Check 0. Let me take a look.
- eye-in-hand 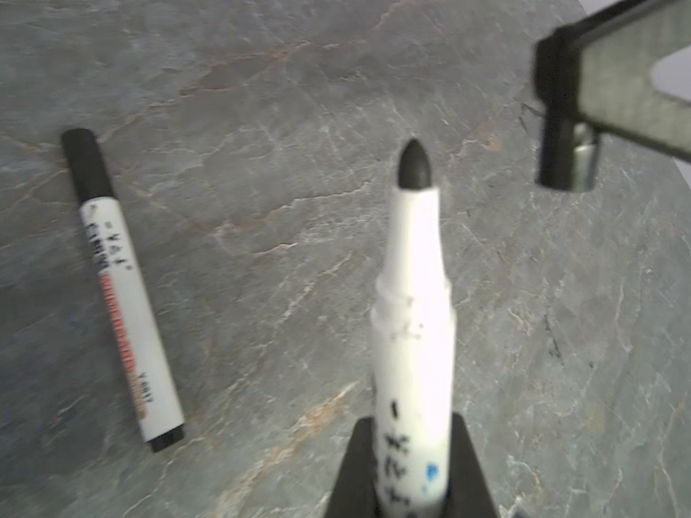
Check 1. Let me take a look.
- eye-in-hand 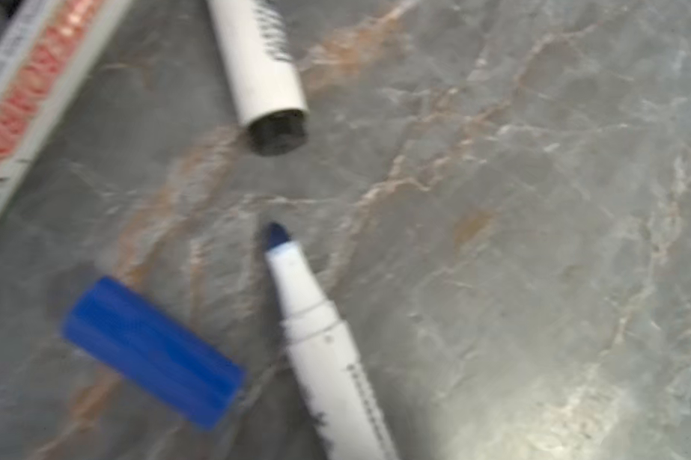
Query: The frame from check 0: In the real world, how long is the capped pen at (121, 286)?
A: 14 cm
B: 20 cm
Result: A
